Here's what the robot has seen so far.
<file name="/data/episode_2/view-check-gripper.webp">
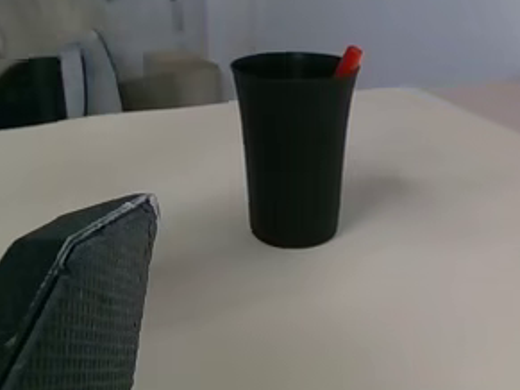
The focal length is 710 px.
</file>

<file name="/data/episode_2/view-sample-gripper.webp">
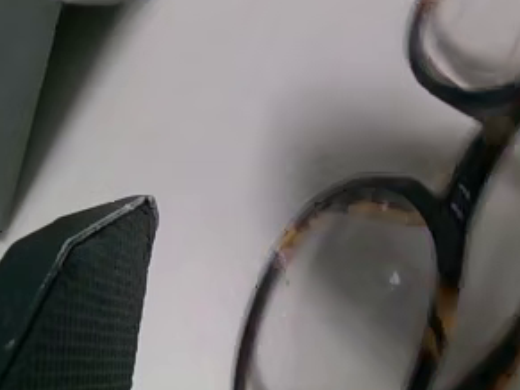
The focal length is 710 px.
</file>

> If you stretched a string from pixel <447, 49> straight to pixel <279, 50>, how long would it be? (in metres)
0.036
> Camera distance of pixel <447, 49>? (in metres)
0.128
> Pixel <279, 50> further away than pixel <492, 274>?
Yes.
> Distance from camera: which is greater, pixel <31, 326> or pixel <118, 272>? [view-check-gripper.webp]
pixel <118, 272>
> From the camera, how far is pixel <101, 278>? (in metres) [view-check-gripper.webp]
0.082
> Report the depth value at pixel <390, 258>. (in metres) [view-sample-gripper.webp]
0.126
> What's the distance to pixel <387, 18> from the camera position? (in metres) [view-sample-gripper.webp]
0.135
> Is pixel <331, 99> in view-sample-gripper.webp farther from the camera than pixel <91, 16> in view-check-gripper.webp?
No.
